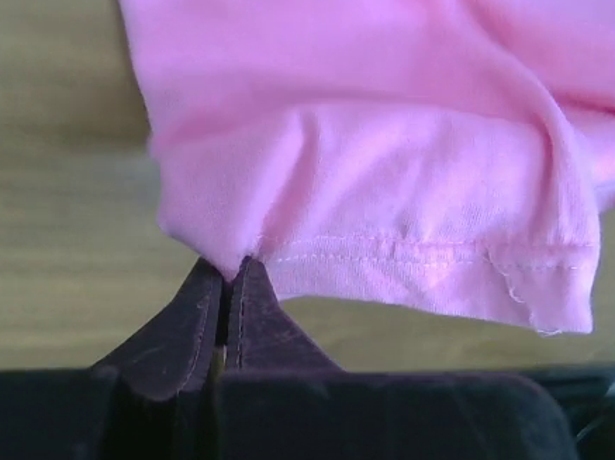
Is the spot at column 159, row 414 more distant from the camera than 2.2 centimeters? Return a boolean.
True
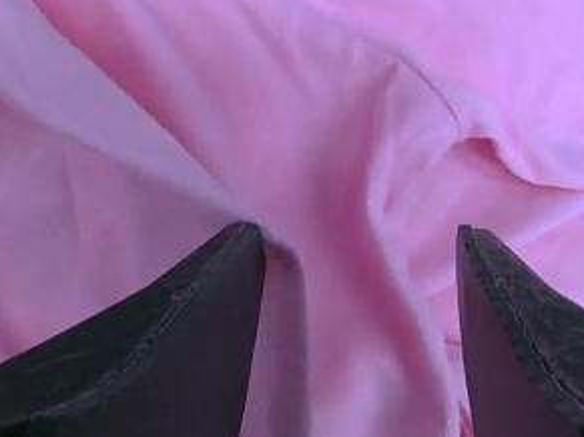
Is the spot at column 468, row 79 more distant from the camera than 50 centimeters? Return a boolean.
False
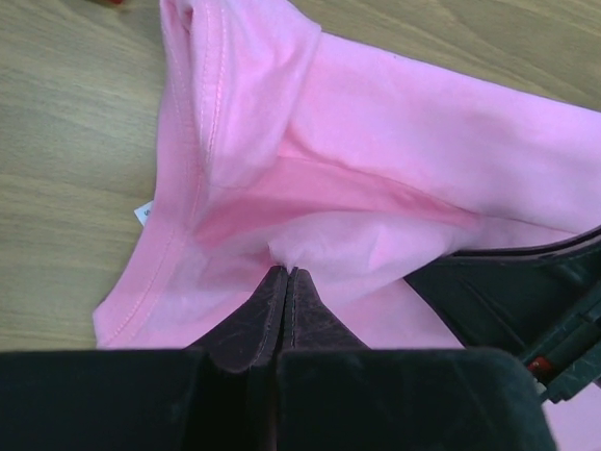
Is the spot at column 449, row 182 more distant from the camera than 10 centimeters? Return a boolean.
True
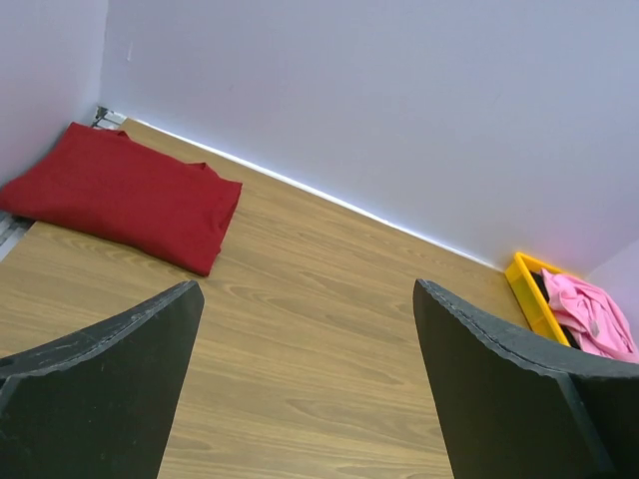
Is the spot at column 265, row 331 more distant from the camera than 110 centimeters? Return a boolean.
False
